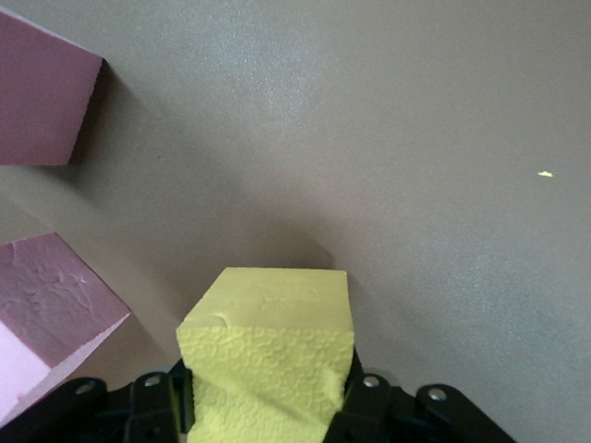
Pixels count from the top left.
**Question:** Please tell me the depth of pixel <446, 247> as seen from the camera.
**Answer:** Around 178 millimetres.

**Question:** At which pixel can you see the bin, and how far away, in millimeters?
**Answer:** I'd need a view that shows the bin, and this one doesn't.

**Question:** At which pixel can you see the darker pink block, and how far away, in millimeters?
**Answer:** <42, 97>, 154 millimetres

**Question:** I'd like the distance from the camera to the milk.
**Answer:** I can't tell, because I don't see any milk.

